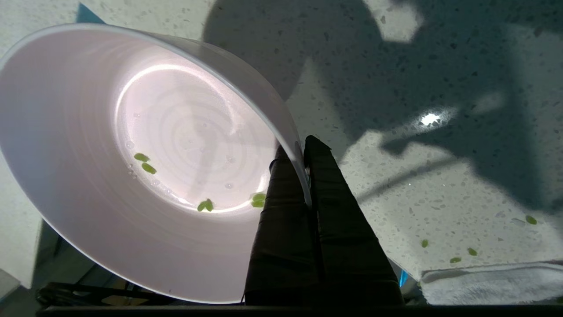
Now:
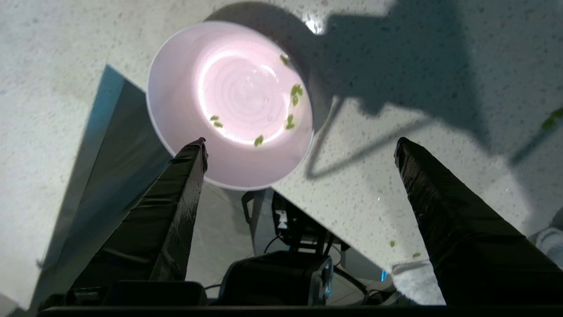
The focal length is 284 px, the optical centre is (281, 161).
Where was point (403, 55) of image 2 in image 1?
out of view
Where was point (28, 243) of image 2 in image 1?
[18, 219]
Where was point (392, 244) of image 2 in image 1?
[424, 243]
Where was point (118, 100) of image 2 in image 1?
hidden
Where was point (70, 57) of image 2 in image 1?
out of view
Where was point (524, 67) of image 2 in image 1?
out of view
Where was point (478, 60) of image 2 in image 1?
out of view
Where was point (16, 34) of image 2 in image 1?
out of view
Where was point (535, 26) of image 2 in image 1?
out of view
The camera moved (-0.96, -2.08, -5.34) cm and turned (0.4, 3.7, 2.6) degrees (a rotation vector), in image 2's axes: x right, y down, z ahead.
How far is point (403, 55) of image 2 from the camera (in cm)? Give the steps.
Match in image 1: out of view, so can't triangulate
Depth by eye ≈ 18.7 cm
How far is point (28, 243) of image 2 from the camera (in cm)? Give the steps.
Match in image 1: (18, 219)
Lens distortion: small
Without the rotation = (18, 219) rotated by (-0.4, -3.7, -2.6) degrees = (-16, 238)
Disparity in x = -16 - 28 = -44 px
Pixels from centre = -16 - 281 = -297 px
Depth = (focal length × move right - pixels from centre × move ahead) / disparity = (284 × (-0.96) - (-297) × (-5.34)) / (-44) = (-272.64 - 1585.98) / (-44) = -1858.62 / (-44) = 42.2 cm
